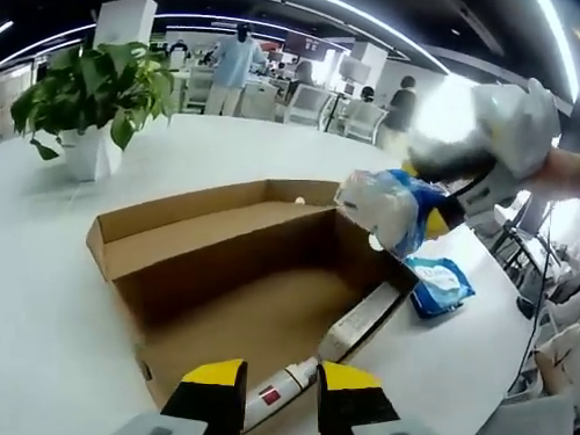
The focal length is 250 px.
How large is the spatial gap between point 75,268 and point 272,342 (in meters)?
0.283

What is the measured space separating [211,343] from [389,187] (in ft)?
0.749

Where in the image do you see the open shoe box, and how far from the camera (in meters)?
[237,284], 0.281 meters

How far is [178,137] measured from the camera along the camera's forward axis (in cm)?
65.3

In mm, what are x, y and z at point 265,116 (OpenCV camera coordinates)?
(-290, -1230, 2775)

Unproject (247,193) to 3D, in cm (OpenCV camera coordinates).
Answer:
(-7.2, -4.2, 41.2)

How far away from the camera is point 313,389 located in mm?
208

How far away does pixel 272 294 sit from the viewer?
0.294m

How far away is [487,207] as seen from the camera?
166mm

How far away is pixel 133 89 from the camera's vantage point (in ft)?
1.278

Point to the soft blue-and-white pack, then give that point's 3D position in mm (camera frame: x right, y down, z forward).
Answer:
(388,205), at (82, -11, 193)

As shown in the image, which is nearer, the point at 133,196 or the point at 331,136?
the point at 133,196

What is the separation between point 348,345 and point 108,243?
0.316 m

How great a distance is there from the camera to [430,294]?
311mm

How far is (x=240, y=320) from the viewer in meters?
0.252

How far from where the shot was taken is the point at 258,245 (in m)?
0.266

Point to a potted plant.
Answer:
(86, 93)

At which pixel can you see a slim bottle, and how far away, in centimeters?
[277,386], 17.7 centimeters

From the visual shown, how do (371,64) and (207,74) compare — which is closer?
(207,74)

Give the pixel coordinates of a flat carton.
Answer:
(359, 317)

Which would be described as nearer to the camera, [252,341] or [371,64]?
[252,341]

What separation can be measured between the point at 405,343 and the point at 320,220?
0.213 meters
